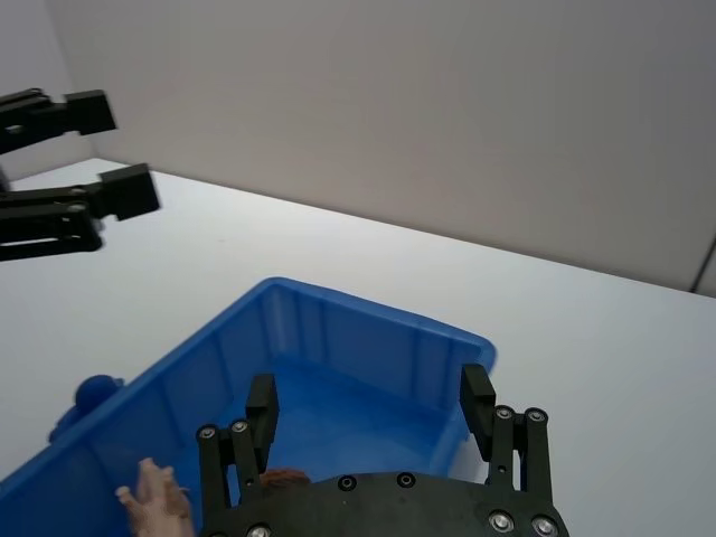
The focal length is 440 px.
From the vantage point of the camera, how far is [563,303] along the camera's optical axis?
426 millimetres

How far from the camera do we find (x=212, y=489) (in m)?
0.12

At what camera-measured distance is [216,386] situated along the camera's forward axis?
302 millimetres

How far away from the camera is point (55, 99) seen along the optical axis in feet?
2.42

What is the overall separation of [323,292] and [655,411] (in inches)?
10.14

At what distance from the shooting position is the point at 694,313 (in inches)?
16.04

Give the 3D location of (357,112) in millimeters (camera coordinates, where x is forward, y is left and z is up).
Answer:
(527, -1, 188)

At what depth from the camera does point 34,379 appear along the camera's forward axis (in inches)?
14.14

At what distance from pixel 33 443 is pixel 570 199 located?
51.6 centimetres

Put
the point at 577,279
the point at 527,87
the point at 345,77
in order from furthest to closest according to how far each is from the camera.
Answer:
the point at 345,77 > the point at 577,279 > the point at 527,87

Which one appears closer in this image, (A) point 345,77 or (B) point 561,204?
(B) point 561,204

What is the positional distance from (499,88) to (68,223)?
41.3 centimetres

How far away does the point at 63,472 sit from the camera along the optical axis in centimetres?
21.6

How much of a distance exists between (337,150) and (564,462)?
0.43 m

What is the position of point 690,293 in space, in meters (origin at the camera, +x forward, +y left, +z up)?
(0.431, -0.330, -0.024)

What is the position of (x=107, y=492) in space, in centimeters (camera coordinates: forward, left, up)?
(24.0, 13.7, -12.3)

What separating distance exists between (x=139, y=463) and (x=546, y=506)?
0.786ft

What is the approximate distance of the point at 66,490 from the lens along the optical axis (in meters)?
0.22

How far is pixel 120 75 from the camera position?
0.70m

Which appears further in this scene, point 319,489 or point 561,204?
point 561,204

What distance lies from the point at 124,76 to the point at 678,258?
2.599ft

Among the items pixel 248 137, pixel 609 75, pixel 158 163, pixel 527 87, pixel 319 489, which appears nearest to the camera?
pixel 319 489

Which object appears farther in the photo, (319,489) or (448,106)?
(448,106)
